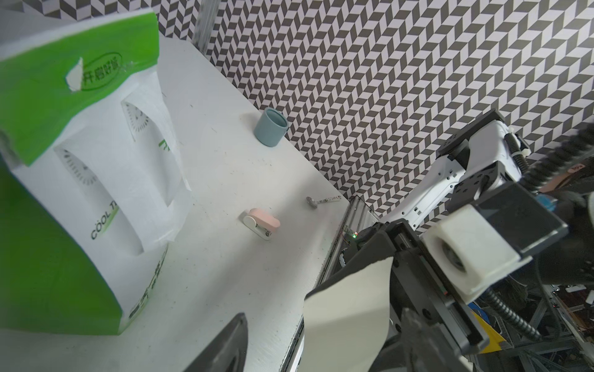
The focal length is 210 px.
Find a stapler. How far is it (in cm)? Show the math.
Location: (263, 223)
Opposite edges: (246, 210), (274, 232)
Size in pixels = √((274 − 246)² + (232 − 210)²) = 36 px
Actual size ≈ 6.5 cm
Depth = focal length × actual size / size in pixels = 210 × 6.5 / 36 = 37.9 cm
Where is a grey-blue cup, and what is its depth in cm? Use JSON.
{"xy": [271, 129], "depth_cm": 56.2}
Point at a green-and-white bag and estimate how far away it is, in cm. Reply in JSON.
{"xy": [91, 220], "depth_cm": 12.9}
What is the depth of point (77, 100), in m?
0.106
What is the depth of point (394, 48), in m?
0.556
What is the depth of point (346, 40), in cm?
58.3
